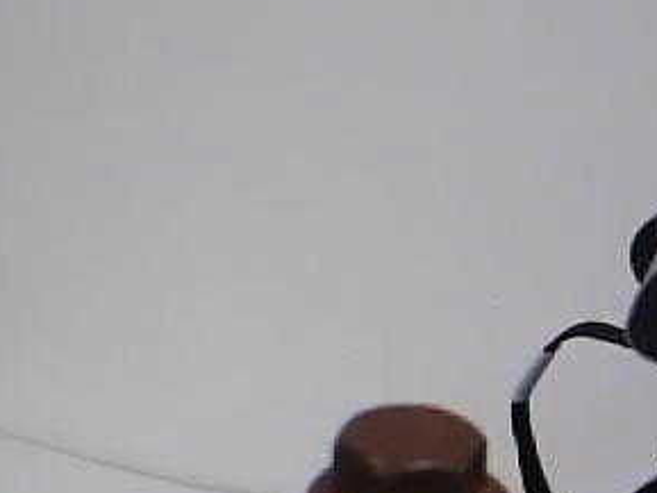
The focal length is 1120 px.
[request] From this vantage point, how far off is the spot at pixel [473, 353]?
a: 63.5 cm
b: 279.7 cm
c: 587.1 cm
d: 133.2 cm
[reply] a
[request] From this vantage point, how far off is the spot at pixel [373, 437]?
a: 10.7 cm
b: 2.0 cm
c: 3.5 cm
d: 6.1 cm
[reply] a
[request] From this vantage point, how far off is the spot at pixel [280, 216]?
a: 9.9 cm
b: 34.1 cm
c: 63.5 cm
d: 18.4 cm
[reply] c
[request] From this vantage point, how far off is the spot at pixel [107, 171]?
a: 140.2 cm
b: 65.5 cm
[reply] b
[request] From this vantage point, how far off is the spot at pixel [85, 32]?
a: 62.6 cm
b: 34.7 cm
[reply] a
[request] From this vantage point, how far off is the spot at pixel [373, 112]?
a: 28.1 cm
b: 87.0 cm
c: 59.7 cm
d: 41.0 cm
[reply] c
